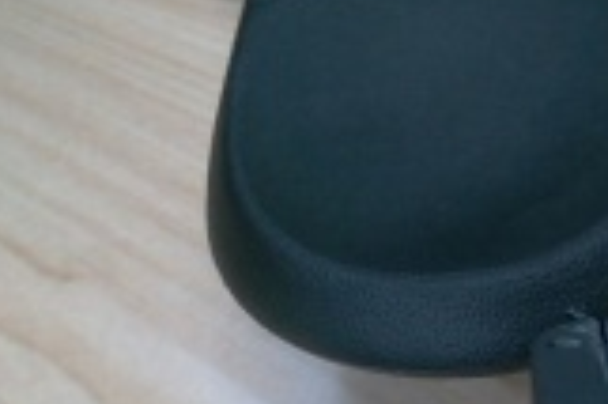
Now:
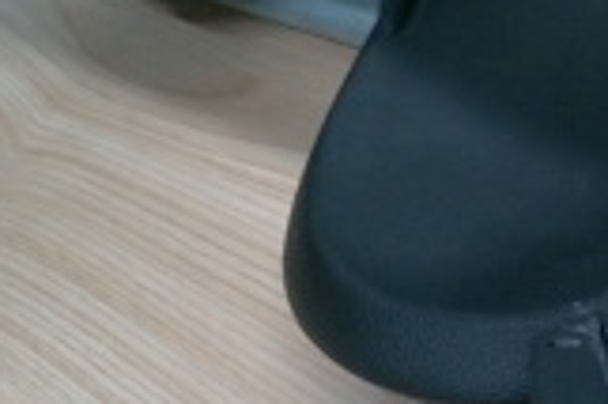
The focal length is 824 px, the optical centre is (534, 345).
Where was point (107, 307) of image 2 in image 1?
out of view
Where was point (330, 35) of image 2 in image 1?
out of view
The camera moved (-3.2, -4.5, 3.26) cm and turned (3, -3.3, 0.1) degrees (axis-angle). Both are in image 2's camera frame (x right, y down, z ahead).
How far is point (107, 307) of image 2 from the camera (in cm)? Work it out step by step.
Same point in image 1: out of view, so can't triangulate
Estimated depth ≈ 18.6 cm
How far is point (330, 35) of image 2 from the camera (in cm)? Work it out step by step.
Same point in image 1: out of view, so can't triangulate
Estimated depth ≈ 21.9 cm
